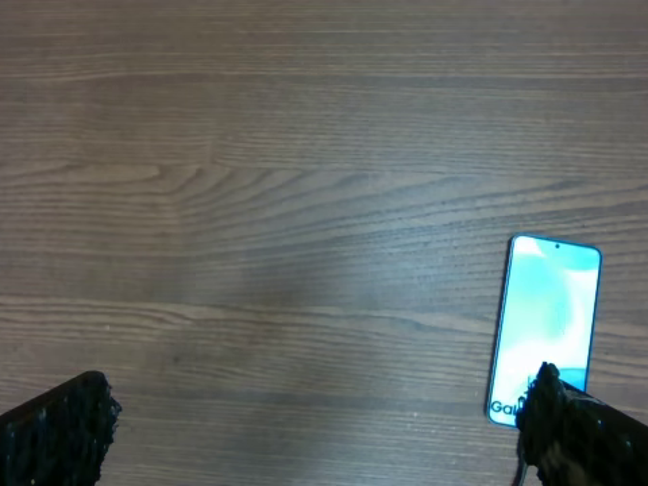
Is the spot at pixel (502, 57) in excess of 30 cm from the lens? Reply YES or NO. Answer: YES
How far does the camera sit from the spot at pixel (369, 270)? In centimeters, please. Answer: 37.6
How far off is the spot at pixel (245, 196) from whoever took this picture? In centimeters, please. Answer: 38.8
